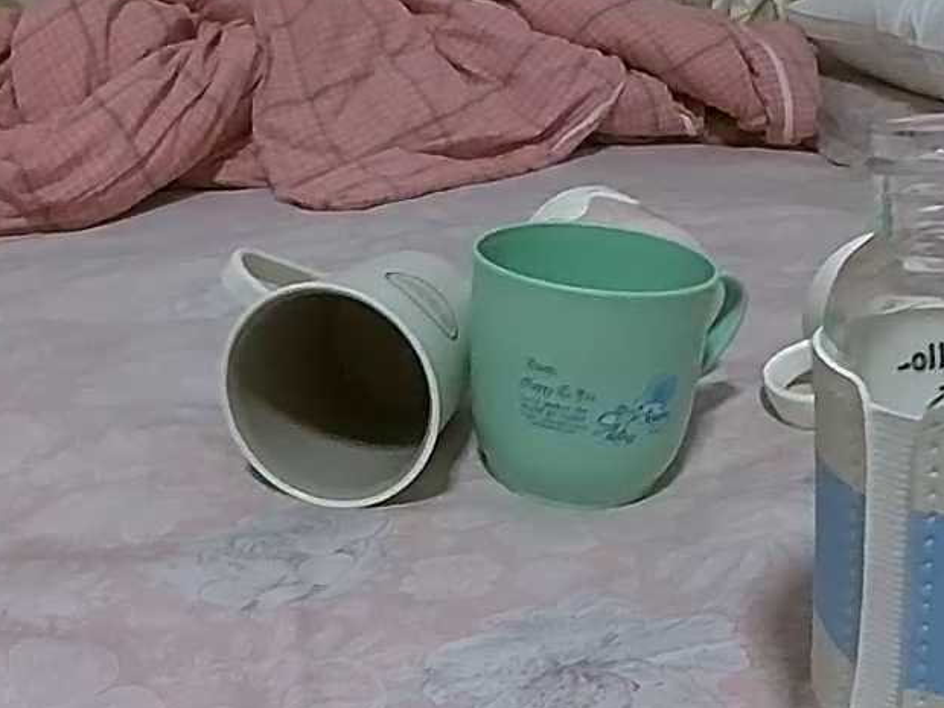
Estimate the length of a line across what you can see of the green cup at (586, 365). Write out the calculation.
True size ≈ 8.6 cm
Endpoints: (471, 362), (711, 369)
Size in pixels = sqrt((711 - 471)^2 + (369 - 362)^2) = 240 px
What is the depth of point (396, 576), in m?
0.279
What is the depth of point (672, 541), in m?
0.296
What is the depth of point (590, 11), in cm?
105.0
